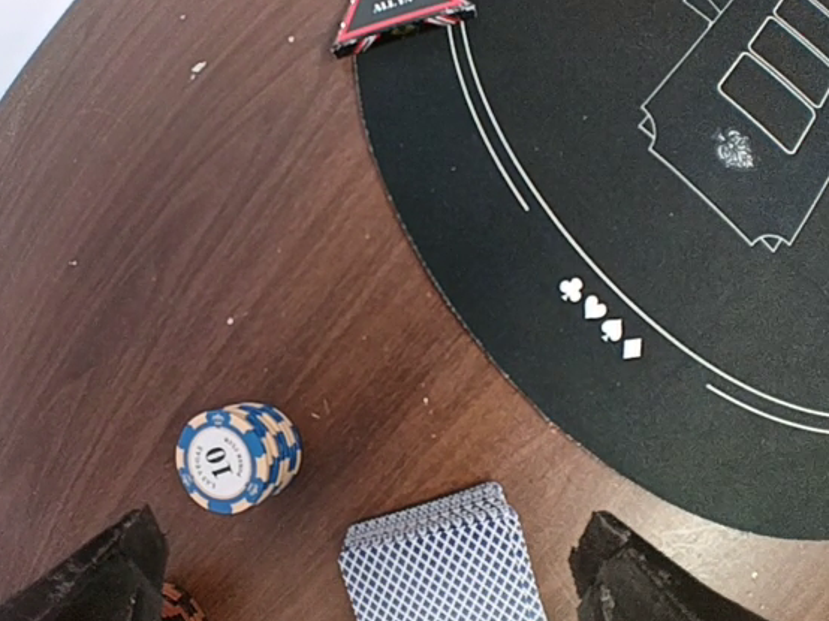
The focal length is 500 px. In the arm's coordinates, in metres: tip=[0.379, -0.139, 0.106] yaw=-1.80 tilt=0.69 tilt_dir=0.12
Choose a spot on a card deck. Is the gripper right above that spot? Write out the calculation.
Card deck: at (433, 564)
Going straight down, the gripper lands at: (436, 477)
Offset right in the picture ≈ 0.002 m
Offset up in the picture ≈ -0.029 m
Picture right, in the arm's axes = (cos(yaw), sin(yaw)) = (cos(-1.80), sin(-1.80)) = (-0.227, -0.974)
Picture up, in the arm's axes = (-sin(yaw), cos(yaw)) = (0.974, -0.227)
Move = offset right × picture right + offset up × picture up = 0.002 × (-0.227, -0.974) + (-0.029) × (0.974, -0.227) = (-0.029, 0.005) m
Target = tip + move = (0.379, -0.139) + (-0.029, 0.005) = (0.350, -0.134) m
Distance to move = √((-0.029)² + 0.005²) = 0.029 m
Lined up (within 0.02 m)? 0.029 ≥ 0.02, so no
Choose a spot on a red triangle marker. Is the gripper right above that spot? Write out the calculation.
Red triangle marker: at (398, 0)
Going straight down, the gripper lands at: (436, 477)
Offset right in the picture ≈ -0.006 m
Offset up in the picture ≈ 0.207 m
Picture right, in the arm's axes = (cos(yaw), sin(yaw)) = (cos(-1.80), sin(-1.80)) = (-0.227, -0.974)
Picture up, in the arm's axes = (-sin(yaw), cos(yaw)) = (0.974, -0.227)
Move = offset right × picture right + offset up × picture up = -0.006 × (-0.227, -0.974) + 0.207 × (0.974, -0.227) = (0.203, -0.041) m
Target = tip + move = (0.379, -0.139) + (0.203, -0.041) = (0.582, -0.180) m
Distance to move = √(0.203² + (-0.041)²) = 0.207 m
Lined up (within 0.02 m)? 0.207 ≥ 0.02, so no
